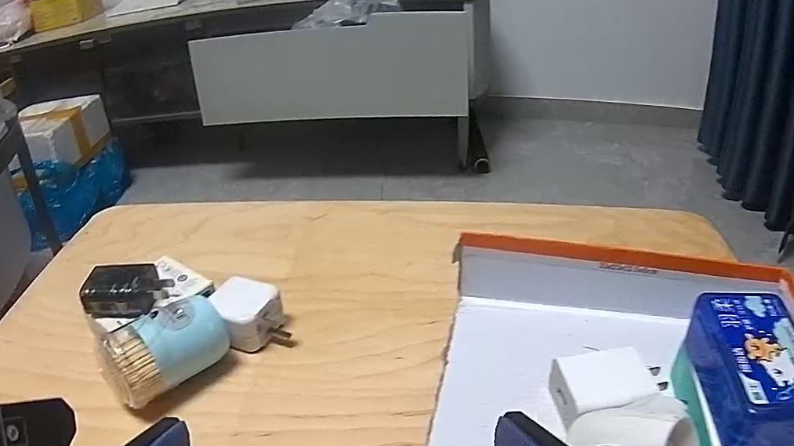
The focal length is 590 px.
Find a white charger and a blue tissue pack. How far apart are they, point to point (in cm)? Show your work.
White charger: at (251, 309), depth ≈ 33.9 cm
Blue tissue pack: at (761, 379), depth ≈ 20.4 cm
Gap in the image plane ≈ 23.6 cm
Depth gap = 33.9 - 20.4 = 13.5 cm
Total distance = √(gap in the image plane² + depth gap²) = √(23.6² + 13.5²) = 27.2 cm
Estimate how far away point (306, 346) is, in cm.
35.0
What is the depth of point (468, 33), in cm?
106.2
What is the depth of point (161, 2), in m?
1.325
